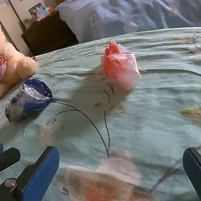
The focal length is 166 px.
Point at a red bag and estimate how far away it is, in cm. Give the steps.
Position in the image: (120, 65)
Opposite edges: (102, 56), (140, 75)
Apparent size = sqrt((140 - 102)^2 + (75 - 56)^2) = 42 px
Physical size: about 4.8 cm
Distance = focal length * physical size / apparent size = 166 * 4.8 / 42 = 19.0 cm
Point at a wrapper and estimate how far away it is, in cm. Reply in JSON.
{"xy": [29, 100], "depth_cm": 21.7}
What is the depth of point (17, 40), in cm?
141.7
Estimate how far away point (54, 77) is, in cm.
31.0
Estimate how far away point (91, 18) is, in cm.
43.1
